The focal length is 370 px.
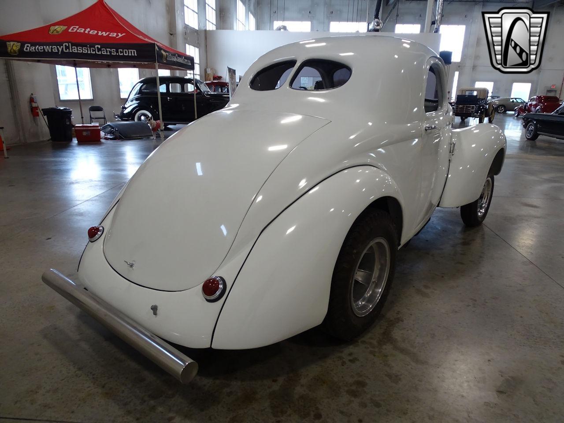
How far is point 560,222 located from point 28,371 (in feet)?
15.8

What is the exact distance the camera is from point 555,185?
228 inches

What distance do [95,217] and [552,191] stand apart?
619cm

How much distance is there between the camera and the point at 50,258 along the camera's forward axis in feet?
9.52

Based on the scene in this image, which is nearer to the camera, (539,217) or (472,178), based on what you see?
(472,178)

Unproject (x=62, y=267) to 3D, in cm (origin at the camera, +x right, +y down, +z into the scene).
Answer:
(-165, 42, 275)

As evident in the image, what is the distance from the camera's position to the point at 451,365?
5.88 feet

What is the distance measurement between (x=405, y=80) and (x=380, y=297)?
1375 mm

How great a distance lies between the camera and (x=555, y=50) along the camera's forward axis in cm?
2797

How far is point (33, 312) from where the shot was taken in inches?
86.6

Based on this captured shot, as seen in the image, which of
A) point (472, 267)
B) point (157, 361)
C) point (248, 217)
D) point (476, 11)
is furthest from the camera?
point (476, 11)

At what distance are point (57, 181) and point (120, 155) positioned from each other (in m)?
2.59

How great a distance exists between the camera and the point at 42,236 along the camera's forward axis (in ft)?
11.0

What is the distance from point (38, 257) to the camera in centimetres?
291

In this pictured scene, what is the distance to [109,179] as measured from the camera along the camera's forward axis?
5.66 meters

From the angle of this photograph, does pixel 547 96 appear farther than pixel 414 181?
Yes

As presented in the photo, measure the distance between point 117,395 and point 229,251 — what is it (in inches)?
31.2

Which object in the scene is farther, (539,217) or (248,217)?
(539,217)

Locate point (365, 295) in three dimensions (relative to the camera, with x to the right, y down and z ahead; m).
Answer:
(0.48, 0.48, 2.10)

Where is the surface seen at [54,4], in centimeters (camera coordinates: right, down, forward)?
(-616, -560, 988)

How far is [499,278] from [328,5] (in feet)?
102

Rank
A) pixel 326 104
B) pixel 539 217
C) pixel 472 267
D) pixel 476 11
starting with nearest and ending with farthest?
pixel 326 104 → pixel 472 267 → pixel 539 217 → pixel 476 11

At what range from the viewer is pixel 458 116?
68.5 feet
